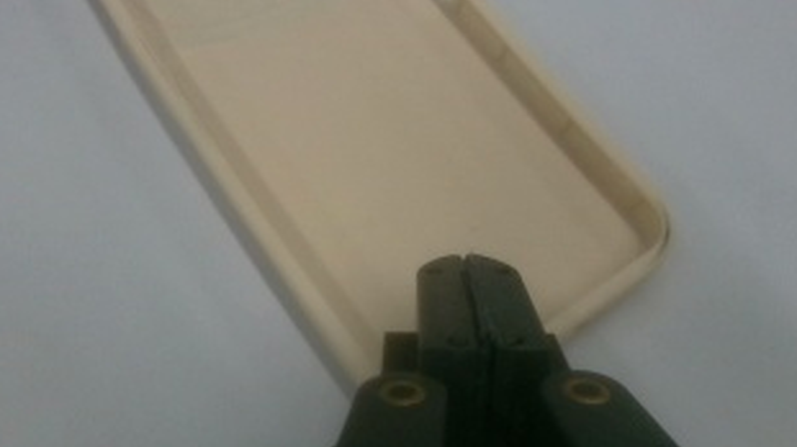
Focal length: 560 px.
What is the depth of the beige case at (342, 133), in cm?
14.8
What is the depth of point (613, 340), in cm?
12.8
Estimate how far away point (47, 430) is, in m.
0.112
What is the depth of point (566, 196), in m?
0.140
